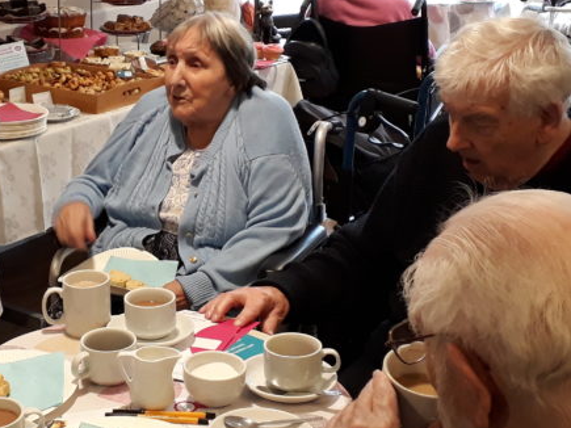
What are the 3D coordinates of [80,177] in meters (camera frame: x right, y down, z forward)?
(-0.54, -0.10, 2.67)

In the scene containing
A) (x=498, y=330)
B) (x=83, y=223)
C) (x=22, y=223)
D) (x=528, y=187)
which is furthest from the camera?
(x=22, y=223)

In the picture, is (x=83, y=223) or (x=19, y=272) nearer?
(x=83, y=223)

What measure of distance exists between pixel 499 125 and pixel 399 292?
41 centimetres

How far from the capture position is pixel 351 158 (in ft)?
11.1

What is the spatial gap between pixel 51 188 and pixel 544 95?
1929 mm

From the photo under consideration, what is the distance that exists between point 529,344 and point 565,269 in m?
0.09

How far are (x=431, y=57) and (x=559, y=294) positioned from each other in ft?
11.4

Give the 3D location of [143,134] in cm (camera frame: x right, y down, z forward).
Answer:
(-37, -21, 263)

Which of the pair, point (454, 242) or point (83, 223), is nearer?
point (454, 242)

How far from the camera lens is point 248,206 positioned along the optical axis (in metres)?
2.42

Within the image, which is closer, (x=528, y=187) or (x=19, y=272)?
(x=528, y=187)

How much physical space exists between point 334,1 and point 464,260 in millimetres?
3541

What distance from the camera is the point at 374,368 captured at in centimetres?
215

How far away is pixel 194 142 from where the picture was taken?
257 centimetres

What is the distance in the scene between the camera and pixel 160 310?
171cm

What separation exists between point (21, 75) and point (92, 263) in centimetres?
156

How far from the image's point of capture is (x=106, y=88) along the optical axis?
360cm

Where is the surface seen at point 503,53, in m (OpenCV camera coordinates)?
(0.39, -0.29, 1.93)

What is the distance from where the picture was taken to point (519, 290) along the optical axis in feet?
3.52

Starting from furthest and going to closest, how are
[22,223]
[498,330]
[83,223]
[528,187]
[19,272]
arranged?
[19,272] → [22,223] → [83,223] → [528,187] → [498,330]

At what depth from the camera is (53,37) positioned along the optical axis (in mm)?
4010

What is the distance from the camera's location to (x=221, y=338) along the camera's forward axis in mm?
1795
